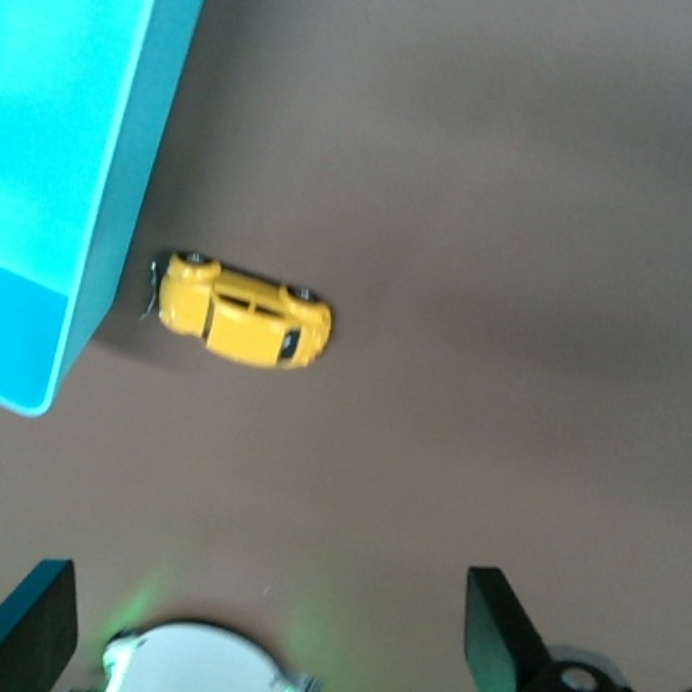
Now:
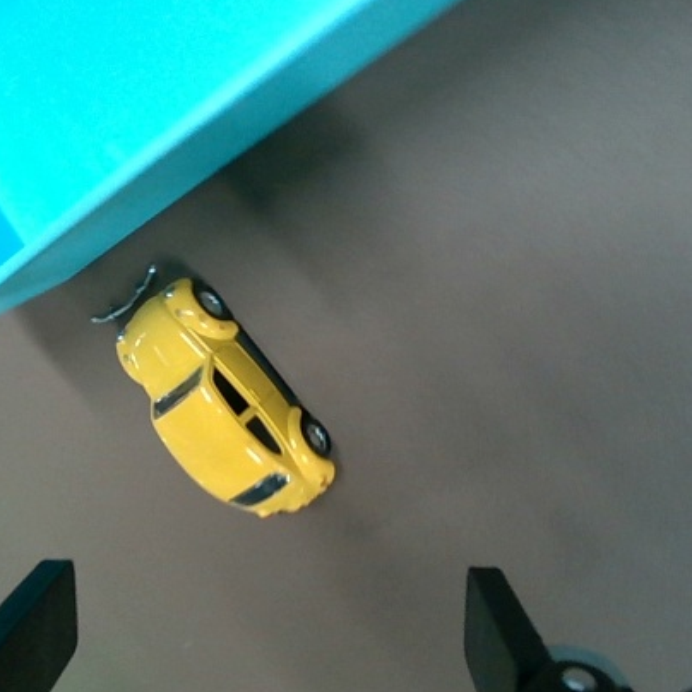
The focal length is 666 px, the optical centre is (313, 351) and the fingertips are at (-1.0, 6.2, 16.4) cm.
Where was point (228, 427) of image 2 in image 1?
[245, 320]
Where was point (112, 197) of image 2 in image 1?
[93, 237]
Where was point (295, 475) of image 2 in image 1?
[303, 324]
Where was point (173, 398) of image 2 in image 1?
[207, 326]
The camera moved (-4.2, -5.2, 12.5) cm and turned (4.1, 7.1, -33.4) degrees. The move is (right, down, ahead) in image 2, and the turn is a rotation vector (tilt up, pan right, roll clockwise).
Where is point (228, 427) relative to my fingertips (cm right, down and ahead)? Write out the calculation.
Match in image 1: (245, 320)
Lens distortion: small
Corrected for the turn = (245, 320) rotated by (-4.1, -7.1, 33.4) degrees = (180, 308)
Shift in y = 308 - 427 = -119 px
Pixels from centre = 308 - 351 = -43 px
Depth = (focal length * move down - pixels from centre * move ahead) / shift = (666 * (-5.2) - (-43) * 12.5) / (-119) = (-3463.2 - (-537.5)) / (-119) = -2925.7 / (-119) = 24.6 cm
Right of the camera = (x - centre x) * depth / focal length = (228 - 313) * 24.6 / 666 = -3.1 cm
Down from the camera = (y - centre y) * depth / focal length = (427 - 351) * 24.6 / 666 = 2.8 cm
From the fingertips = (right, down, depth) - fingertips = (-3.1, 2.8, 24.6) - (-1.0, 6.2, 16.4) = (-2.1, -3.4, 8.2) cm
Between the fingers? no
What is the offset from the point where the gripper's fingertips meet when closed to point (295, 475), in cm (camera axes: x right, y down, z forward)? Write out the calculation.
Match in image 1: (303, 324)
Lens distortion: small
Corrected for the turn = (303, 324) rotated by (-4.1, -7.1, 33.4) degrees = (228, 344)
Shift in y = 344 - 475 = -131 px
Pixels from centre = 344 - 351 = -7 px
Depth = (focal length * move down - pixels from centre * move ahead) / shift = (666 * (-5.2) - (-7) * 12.5) / (-131) = (-3463.2 - (-87.5)) / (-131) = -3375.7 / (-131) = 25.8 cm
Right of the camera = (x - centre x) * depth / focal length = (295 - 313) * 25.8 / 666 = -0.7 cm
Down from the camera = (y - centre y) * depth / focal length = (475 - 351) * 25.8 / 666 = 4.8 cm
From the fingertips = (right, down, depth) - fingertips = (-0.7, 4.8, 25.8) - (-1.0, 6.2, 16.4) = (0.3, -1.4, 9.4) cm
Between the fingers? no
